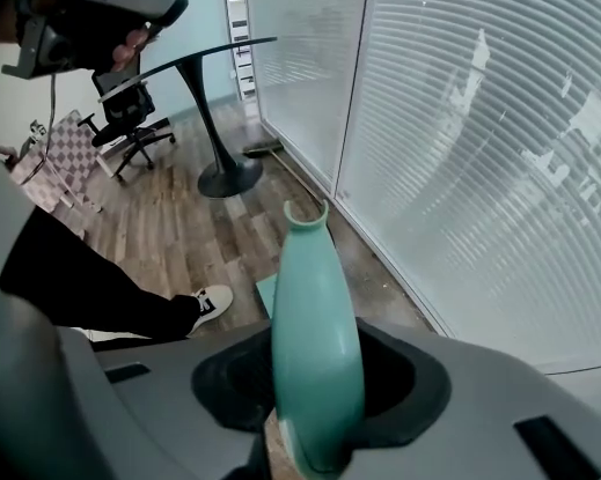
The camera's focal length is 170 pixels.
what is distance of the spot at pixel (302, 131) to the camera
875mm.
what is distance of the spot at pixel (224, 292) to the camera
688mm.
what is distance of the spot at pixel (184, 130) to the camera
1498mm.
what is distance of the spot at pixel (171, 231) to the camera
884mm.
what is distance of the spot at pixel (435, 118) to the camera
280mm.
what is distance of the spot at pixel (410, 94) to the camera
300mm.
